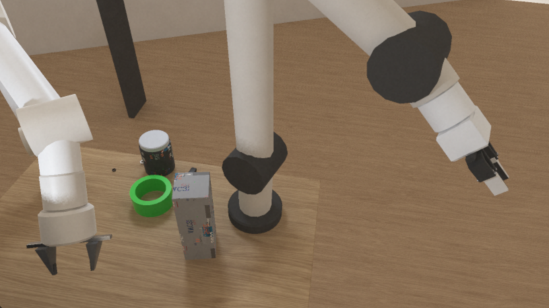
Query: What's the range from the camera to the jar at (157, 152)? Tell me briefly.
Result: The jar at (157, 152) sits about 1.00 m away.
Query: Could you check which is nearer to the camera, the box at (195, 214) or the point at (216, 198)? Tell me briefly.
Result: Should be the box at (195, 214).
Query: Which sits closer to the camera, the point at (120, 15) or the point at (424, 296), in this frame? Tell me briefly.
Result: The point at (424, 296) is nearer the lens.
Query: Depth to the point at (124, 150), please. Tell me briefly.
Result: That's 2.40 m.
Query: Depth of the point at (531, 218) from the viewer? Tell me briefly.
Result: Roughly 2.13 m from the viewpoint.
